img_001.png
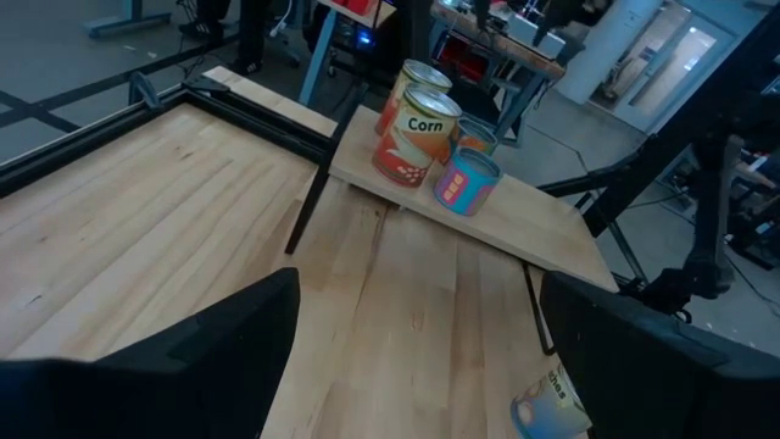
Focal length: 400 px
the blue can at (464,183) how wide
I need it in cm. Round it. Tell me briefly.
Just about 6 cm.

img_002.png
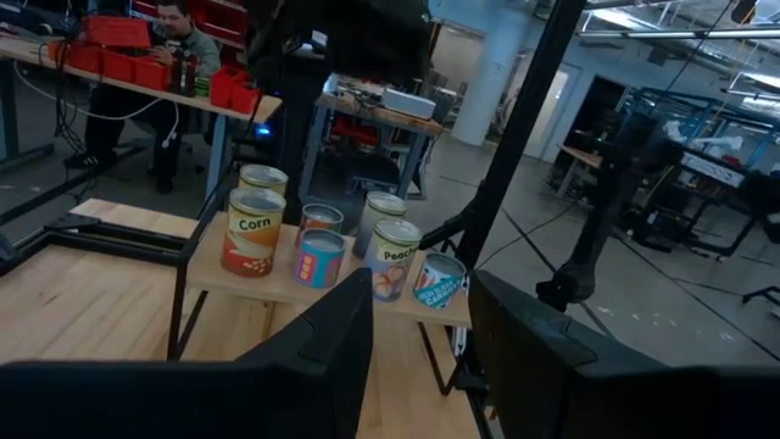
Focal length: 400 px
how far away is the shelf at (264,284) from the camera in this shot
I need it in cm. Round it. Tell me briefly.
Estimated at 50 cm.

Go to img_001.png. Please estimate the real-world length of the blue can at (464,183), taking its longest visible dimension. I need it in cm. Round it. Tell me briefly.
Around 8 cm, longest side.

